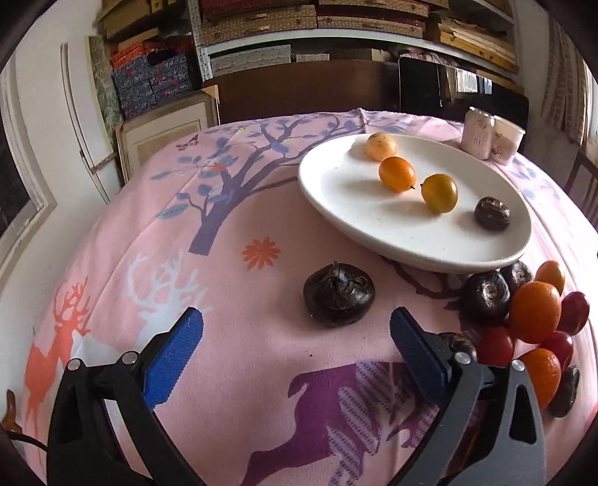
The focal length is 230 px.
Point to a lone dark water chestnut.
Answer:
(338, 296)

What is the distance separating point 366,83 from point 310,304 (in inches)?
44.02

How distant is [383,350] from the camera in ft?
0.405

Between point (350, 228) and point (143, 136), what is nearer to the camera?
point (350, 228)

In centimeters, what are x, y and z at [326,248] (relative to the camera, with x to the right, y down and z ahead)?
(2.4, 0.2, 18.6)

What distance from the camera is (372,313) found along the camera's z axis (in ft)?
0.466

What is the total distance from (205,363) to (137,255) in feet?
0.466

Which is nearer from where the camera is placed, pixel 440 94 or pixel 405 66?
pixel 405 66

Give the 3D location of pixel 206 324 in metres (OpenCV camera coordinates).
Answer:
(-0.064, 0.055, 0.148)

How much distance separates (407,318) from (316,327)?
6.3cm

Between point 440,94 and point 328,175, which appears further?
point 440,94

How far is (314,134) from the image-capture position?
1.247 ft

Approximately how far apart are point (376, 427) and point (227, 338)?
0.109 meters

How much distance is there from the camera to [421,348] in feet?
0.246

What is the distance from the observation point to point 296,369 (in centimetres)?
12.2

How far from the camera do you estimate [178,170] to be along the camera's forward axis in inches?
13.29

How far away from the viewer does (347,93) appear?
0.889 m

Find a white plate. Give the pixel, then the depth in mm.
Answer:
(374,221), 192 mm

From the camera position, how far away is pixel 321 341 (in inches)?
5.23
